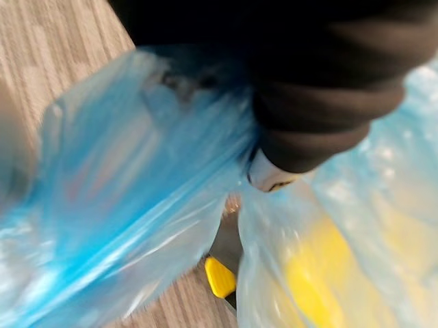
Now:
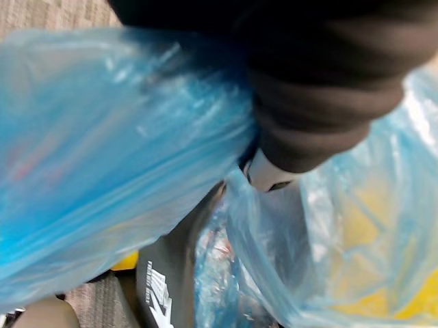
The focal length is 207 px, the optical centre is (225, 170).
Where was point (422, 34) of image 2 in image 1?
on the gripper
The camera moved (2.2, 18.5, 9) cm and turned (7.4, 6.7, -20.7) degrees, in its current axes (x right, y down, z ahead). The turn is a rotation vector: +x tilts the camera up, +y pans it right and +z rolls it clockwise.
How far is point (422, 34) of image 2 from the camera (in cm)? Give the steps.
In image 1: it moves with the camera, so can't triangulate
Estimated depth ≈ 3.8 cm
